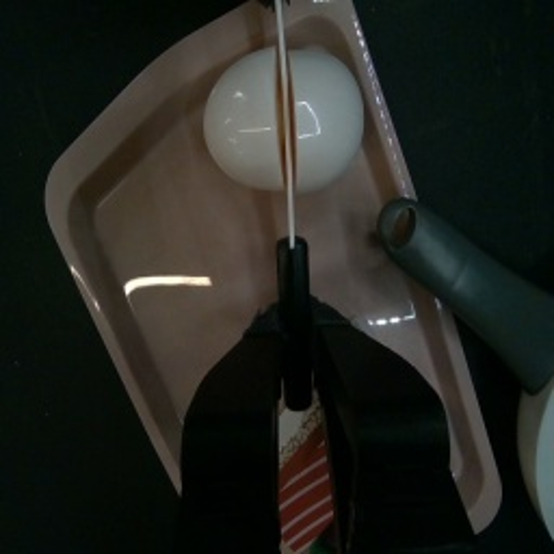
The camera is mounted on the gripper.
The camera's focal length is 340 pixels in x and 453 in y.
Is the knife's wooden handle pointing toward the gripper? It points toward the gripper, but the handle is black and doesn't look wooden.
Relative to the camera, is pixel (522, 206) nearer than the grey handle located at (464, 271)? No
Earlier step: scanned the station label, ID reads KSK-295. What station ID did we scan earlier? KSK-295
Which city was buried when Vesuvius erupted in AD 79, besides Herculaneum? Pompeii was buried by that eruption.
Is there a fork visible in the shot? No, there's no fork in view.
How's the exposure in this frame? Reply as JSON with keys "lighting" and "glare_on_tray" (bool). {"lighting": "dim", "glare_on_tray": true}
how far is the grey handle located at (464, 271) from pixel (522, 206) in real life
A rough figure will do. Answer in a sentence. A straight line from pixel (522, 206) to the grey handle located at (464, 271) would be 5 centimeters long.
